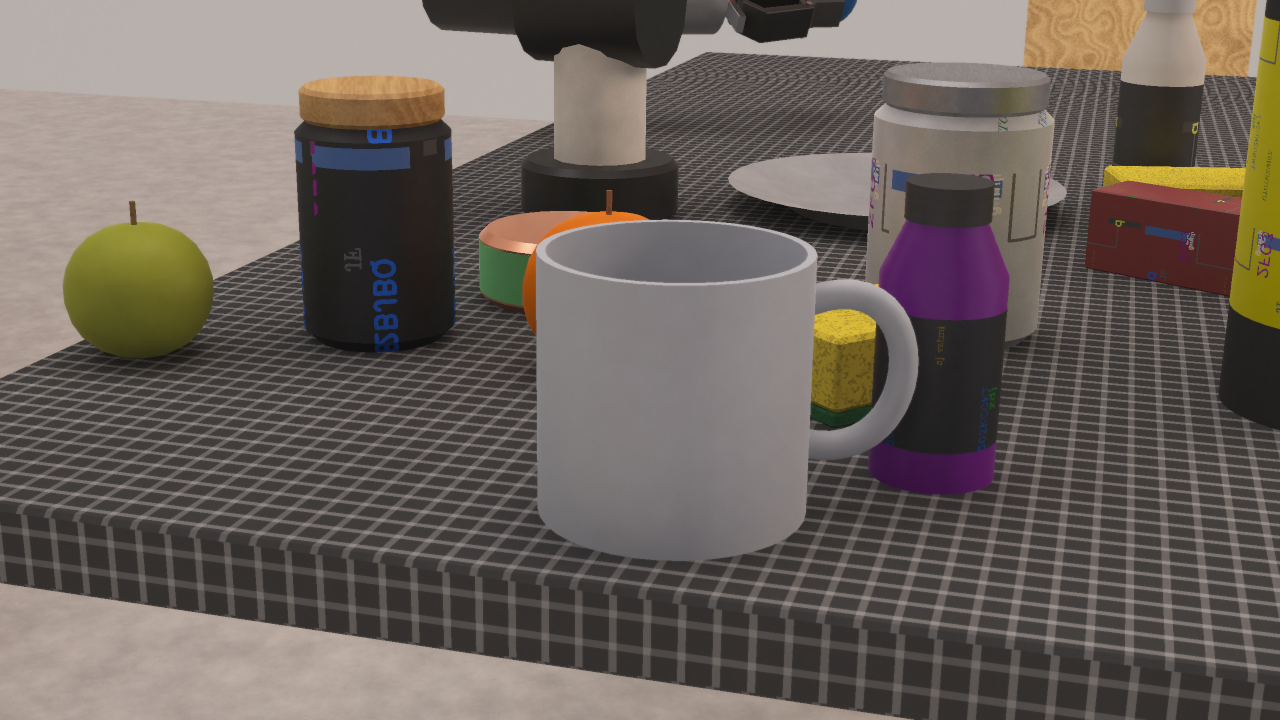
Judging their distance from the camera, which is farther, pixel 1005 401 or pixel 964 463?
pixel 1005 401

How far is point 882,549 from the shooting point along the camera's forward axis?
53.0 cm

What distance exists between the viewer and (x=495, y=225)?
0.816 m

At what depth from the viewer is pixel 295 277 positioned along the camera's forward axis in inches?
33.57

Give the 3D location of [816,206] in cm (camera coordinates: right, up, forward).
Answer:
(10.9, 9.5, 101.8)

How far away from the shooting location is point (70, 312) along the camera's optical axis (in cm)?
69.8

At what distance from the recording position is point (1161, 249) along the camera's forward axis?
85.8cm

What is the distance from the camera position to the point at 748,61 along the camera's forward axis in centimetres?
174.1

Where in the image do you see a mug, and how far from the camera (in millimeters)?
(690, 385), 502 millimeters

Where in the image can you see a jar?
(375, 212)

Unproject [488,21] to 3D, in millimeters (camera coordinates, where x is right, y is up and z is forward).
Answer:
(-112, 249, 1212)

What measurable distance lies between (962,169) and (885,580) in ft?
0.847

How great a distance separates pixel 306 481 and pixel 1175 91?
63.2 cm

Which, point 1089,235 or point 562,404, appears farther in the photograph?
point 1089,235

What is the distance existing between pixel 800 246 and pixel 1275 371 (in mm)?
220

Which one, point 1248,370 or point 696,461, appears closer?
point 696,461

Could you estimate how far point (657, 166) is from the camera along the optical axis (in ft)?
3.193

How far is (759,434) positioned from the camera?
1.691 ft

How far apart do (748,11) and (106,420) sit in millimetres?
734
